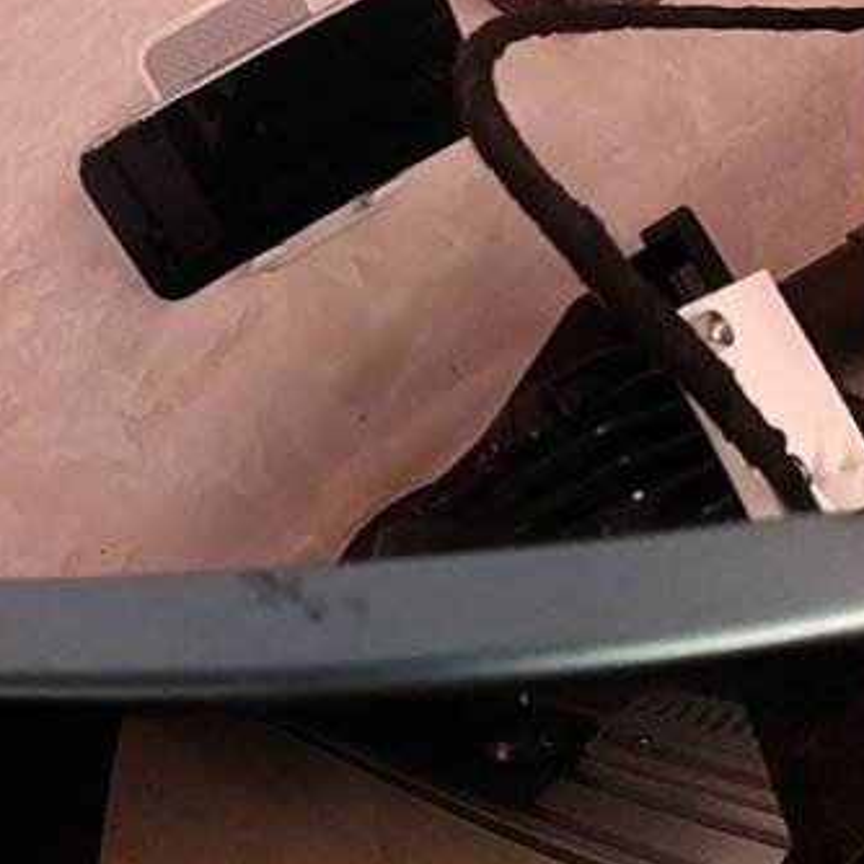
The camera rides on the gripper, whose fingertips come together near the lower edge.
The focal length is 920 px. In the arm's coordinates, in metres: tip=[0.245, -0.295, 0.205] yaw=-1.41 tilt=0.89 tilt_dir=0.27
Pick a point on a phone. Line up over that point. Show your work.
Phone: pixel (314, 122)
Spot straight below the gripper: (527, 779)
Gap right in the image ≈ -0.062 m
Gap up in the image ≈ 0.220 m
Image right, in the arm's axes = (cos(yaw), sin(yaw)) = (cos(-1.41), sin(-1.41)) = (0.160, -0.987)
Image up, in the arm's axes = (-sin(yaw), cos(yaw)) = (0.987, 0.160)
Move = gap right × image right + gap up × image up = -0.062 × (0.160, -0.987) + 0.220 × (0.987, 0.160) = (0.207, 0.096) m
Target = tip + move = (0.245, -0.295) + (0.207, 0.096) = (0.452, -0.199) m
Length of the move = √(0.207² + 0.096²) = 0.228 m
Lined up to begin with (within 0.02 m)? 0.228 ≥ 0.02, so no
